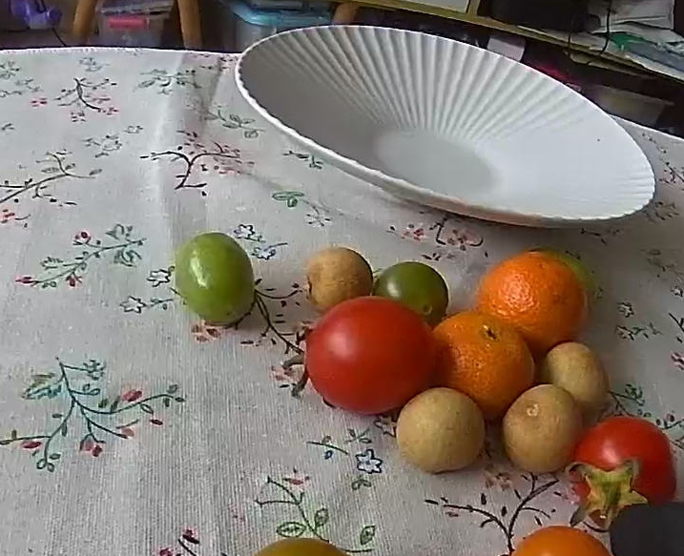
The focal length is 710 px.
### depth check: the spot at (425, 141) beyond the spot at (556, 17)? (yes/no)
No

### What distance is the spot at (259, 151) from the camera at? A rough figure will do. Tell me briefly.
Estimated at 337 mm.

### between the spot at (604, 460) and the spot at (93, 125) which is further from camera
Answer in a sentence.
It's the spot at (93, 125).

### What's the distance to the spot at (316, 219) from the camera position? A rough figure will do. Answer in a sentence.
The camera is 299 mm from the spot at (316, 219).

### please estimate depth for the spot at (303, 238)
A rough figure will do. Answer in a sentence.
It's 292 mm away.

### The spot at (556, 17) to the spot at (425, 141), how far? A rough figure will do. Tell me briefly.
Just about 975 mm.

### How far do you reckon the spot at (604, 460) is from the spot at (316, 219)? A rough figure will do. Tell me briefly.
Looks like 156 mm.

